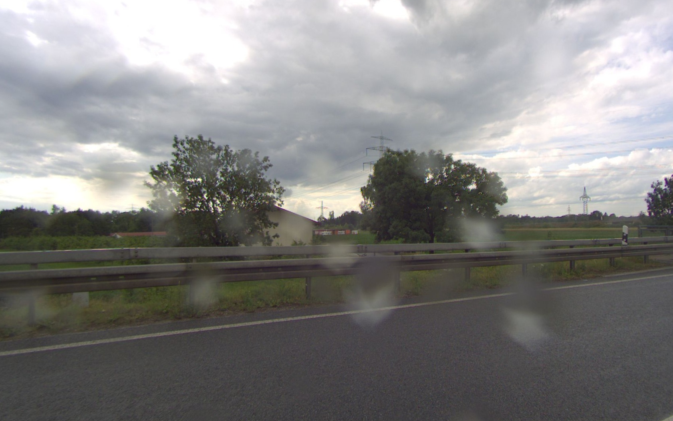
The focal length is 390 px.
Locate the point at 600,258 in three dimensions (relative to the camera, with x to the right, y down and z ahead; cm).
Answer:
(861, 150, 1281)

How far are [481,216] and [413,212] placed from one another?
5603mm

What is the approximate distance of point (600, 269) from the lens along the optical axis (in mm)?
10837

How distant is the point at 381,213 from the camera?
35305mm

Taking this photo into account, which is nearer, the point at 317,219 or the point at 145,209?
the point at 145,209

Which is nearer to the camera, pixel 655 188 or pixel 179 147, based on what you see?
pixel 179 147

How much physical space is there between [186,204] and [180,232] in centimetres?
382

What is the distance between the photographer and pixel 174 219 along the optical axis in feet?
84.3

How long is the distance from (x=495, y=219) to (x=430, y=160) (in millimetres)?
7514

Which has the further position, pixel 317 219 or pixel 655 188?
pixel 317 219

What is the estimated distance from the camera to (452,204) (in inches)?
1275

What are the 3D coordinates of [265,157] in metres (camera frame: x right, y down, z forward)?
(-4.89, -3.47, 26.89)

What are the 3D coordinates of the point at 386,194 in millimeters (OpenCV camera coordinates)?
(4337, -1296, 34169)

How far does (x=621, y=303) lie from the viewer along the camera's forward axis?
6.77 m

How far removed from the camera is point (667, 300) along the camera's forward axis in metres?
7.04

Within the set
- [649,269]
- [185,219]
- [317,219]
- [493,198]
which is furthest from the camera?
[317,219]

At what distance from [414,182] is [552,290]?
26357 millimetres

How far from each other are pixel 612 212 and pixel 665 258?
2923 mm

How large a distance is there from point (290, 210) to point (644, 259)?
201 ft

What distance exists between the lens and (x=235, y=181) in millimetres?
25446

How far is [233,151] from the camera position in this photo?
87.8ft

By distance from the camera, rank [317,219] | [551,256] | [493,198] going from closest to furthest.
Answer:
[551,256] → [493,198] → [317,219]

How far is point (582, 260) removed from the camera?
11.8 metres
